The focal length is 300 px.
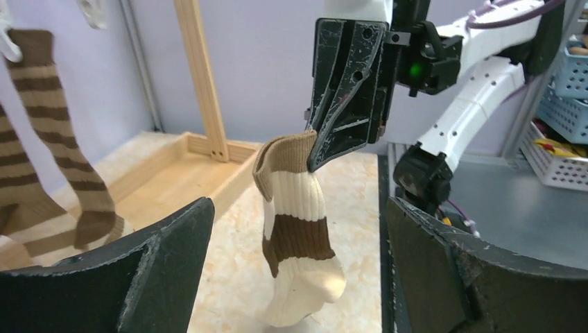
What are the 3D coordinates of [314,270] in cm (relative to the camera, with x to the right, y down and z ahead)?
(1.3, 8.6, 24.7)

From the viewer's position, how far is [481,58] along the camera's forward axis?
39.6cm

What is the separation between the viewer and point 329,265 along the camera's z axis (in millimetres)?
248

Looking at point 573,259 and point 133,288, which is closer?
point 133,288

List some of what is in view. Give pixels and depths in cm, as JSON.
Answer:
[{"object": "wooden post", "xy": [202, 75], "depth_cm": 63.8}, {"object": "cream-and-brown banded sock", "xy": [295, 229], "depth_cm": 22.0}]

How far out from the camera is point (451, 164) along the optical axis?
47.5cm

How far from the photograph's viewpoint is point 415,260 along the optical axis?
4.43 inches

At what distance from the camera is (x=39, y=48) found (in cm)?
23.5

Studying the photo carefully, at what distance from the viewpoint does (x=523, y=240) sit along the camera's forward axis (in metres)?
0.530

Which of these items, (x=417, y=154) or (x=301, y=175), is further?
(x=417, y=154)

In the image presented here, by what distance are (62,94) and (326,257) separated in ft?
0.839

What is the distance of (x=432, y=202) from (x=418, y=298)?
0.421 m

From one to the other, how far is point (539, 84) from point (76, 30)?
1.070 metres

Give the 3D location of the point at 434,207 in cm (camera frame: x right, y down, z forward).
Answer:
(23.0, 7.0, 50.6)

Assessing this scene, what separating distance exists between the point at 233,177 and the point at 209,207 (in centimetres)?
47.3

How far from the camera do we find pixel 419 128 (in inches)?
31.84

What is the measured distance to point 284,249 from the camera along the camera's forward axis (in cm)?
23.3

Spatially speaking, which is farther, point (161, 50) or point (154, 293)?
point (161, 50)
